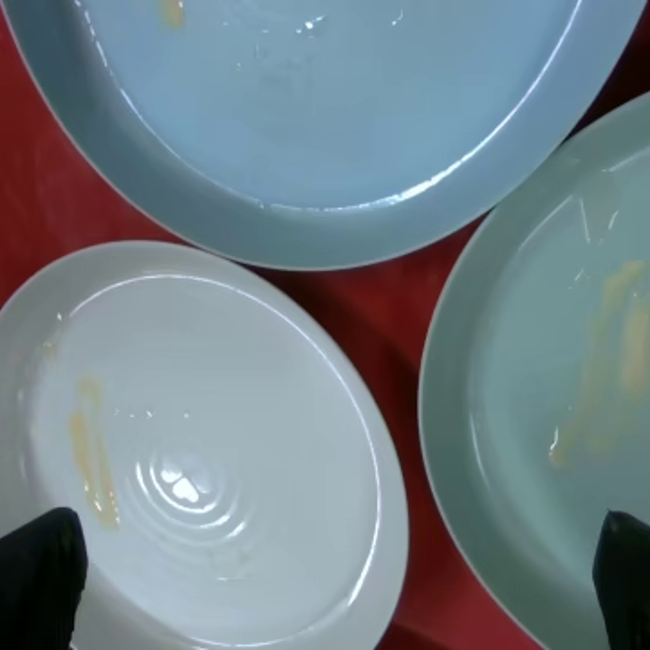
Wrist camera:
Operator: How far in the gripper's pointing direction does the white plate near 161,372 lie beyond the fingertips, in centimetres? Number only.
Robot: 12.3
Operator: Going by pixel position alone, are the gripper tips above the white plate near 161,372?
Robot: no
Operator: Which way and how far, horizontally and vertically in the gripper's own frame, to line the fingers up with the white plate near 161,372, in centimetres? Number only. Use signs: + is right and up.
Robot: [-6.8, -3.9]
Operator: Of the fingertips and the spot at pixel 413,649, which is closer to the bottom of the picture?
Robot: the spot at pixel 413,649
